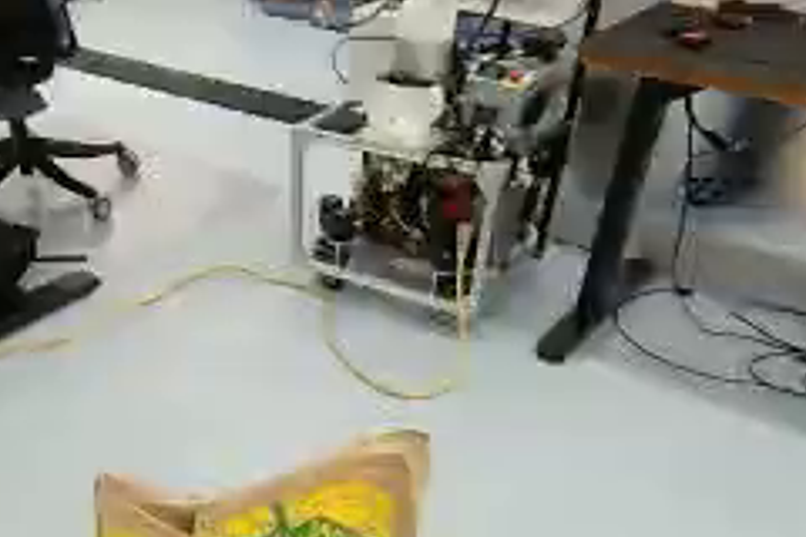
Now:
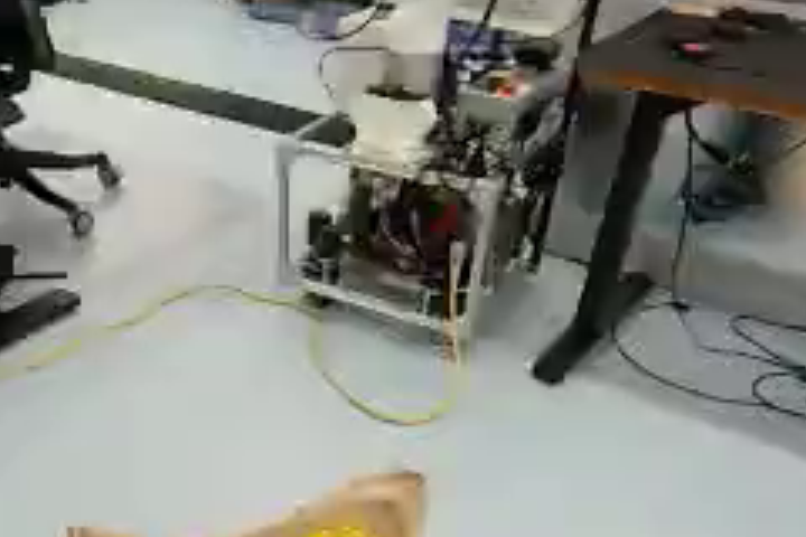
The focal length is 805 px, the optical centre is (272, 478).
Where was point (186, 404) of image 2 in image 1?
[202, 378]
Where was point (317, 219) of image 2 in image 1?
[328, 204]
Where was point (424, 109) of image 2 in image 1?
[433, 95]
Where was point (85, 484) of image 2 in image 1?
[106, 451]
